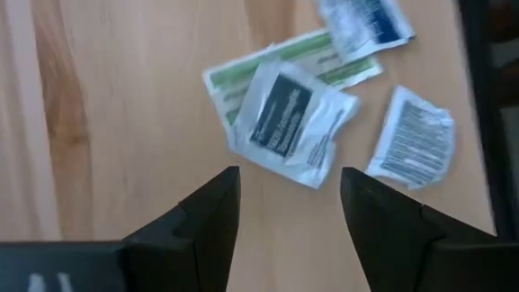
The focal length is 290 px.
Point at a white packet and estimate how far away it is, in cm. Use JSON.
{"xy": [296, 111], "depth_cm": 14.4}
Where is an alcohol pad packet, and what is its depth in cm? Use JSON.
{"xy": [360, 11], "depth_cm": 15.8}
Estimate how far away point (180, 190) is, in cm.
13.1
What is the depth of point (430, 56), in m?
0.169
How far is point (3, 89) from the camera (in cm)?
11.6
